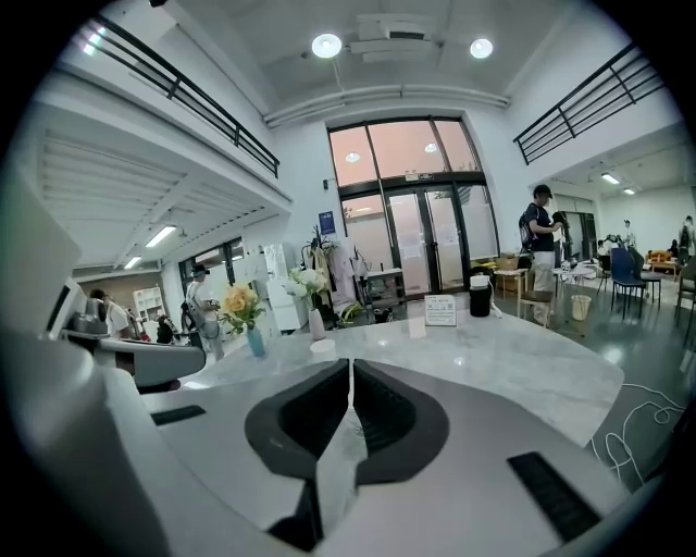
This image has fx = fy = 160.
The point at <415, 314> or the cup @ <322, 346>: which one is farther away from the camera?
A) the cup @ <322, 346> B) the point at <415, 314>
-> B
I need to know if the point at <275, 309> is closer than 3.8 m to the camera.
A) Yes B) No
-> A
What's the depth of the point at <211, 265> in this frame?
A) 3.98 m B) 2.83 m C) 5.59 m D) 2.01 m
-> A
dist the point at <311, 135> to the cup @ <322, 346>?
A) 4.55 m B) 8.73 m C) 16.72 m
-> A
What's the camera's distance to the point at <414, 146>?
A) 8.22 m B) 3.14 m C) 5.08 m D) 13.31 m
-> B
